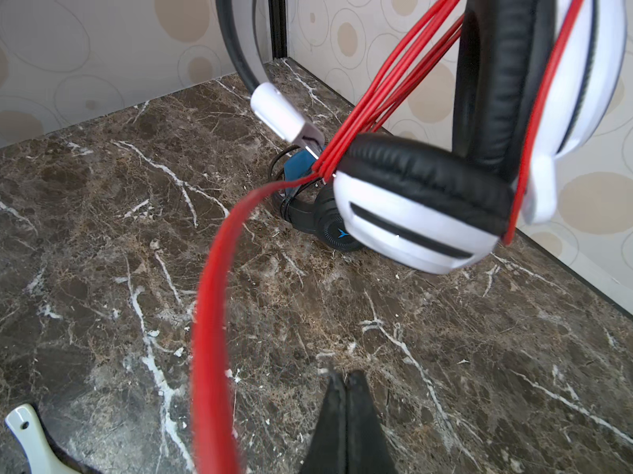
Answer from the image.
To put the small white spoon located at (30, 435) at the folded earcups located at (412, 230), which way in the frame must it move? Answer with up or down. Up.
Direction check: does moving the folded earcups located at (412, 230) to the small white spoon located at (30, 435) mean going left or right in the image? Left.
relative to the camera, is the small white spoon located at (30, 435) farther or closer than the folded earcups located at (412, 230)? Farther.
